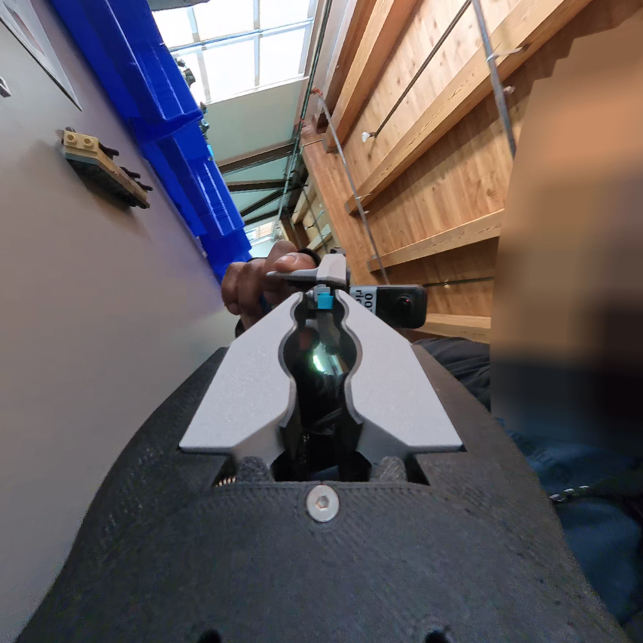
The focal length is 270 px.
Input: Estimate the camera's range to the spot at (x=505, y=50).
Options: 282cm | 411cm | 194cm | 598cm
Output: 194cm
Input: Which of the spot at (x=409, y=239) and the spot at (x=379, y=493) is the camera farther from?
Options: the spot at (x=379, y=493) | the spot at (x=409, y=239)
Output: the spot at (x=409, y=239)
Input: How far is the spot at (x=407, y=211) from where the picture was taken?
Options: 294cm | 412cm | 150cm | 210cm
Output: 412cm
Input: What is the Euclidean distance between the spot at (x=193, y=49) and the spot at (x=354, y=64)?
Options: 383cm | 1543cm | 768cm | 191cm
Output: 191cm
Input: Of the spot at (x=354, y=64) and the spot at (x=193, y=49), which has the smaller depth?
Options: the spot at (x=193, y=49) | the spot at (x=354, y=64)
Output: the spot at (x=193, y=49)
Input: i need the depth for the spot at (x=465, y=186)
Options: 305cm | 175cm | 530cm | 101cm
Output: 305cm
Input: I'd like to know the distance between the spot at (x=505, y=50) and the spot at (x=407, y=211).
Options: 220cm | 141cm | 57cm | 90cm
Output: 220cm
